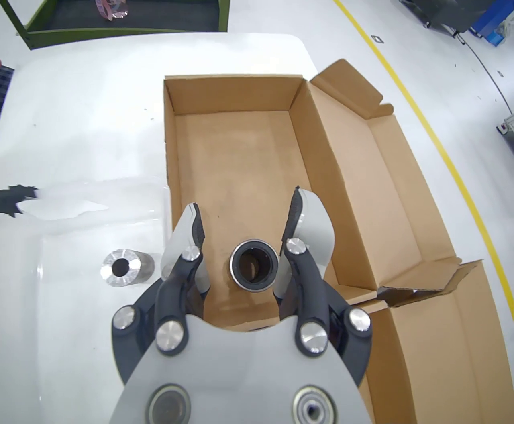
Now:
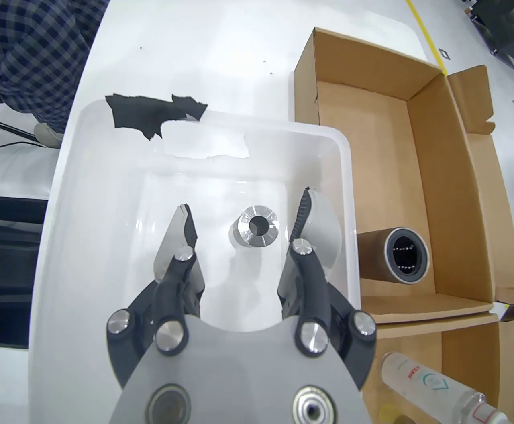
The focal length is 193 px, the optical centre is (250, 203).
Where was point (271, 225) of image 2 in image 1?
[130, 265]
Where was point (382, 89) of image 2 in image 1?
[259, 107]
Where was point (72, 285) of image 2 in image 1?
out of view
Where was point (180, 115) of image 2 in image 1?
[21, 198]
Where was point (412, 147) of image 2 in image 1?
[297, 153]
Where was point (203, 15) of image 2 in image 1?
[88, 80]
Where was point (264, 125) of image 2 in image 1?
[88, 188]
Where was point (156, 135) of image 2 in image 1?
[16, 213]
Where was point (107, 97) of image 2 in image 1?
out of view
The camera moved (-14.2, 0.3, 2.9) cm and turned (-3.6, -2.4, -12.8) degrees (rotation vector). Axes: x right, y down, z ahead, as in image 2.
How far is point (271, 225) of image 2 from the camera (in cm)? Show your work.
Same point in image 1: (130, 265)
Lens distortion: small
Corrected for the turn = (130, 265) rotated by (3.6, 2.4, 12.8) degrees = (133, 225)
Parallax in x = 133 - 271 = -138 px
Pixels from centre = 133 - 250 = -117 px
Depth = (focal length · move right - pixels from centre · move ahead) / parallax = (193 · (-14.2) - (-117) · 2.9) / (-138) = (-2740.6 - (-339.3)) / (-138) = -2401.3 / (-138) = 17.4 cm
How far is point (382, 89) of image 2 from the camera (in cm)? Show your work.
Same point in image 1: (259, 107)
Lens distortion: too large to triangulate
Estimated depth ≈ 28.9 cm
